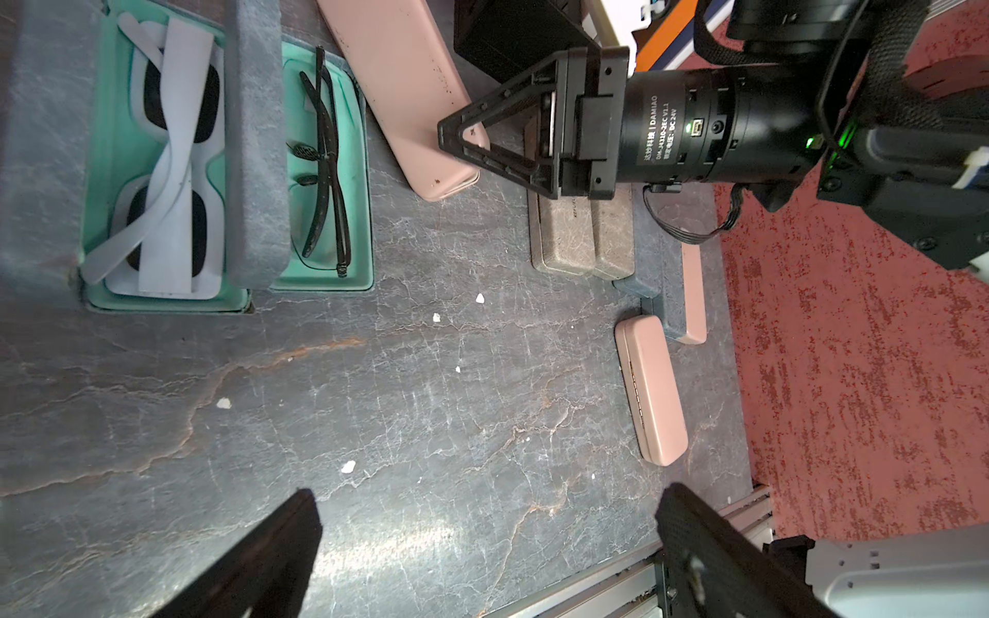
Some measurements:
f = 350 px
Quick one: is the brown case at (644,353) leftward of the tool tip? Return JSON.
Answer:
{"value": false}
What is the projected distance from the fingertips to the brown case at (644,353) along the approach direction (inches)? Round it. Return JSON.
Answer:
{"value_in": 11}
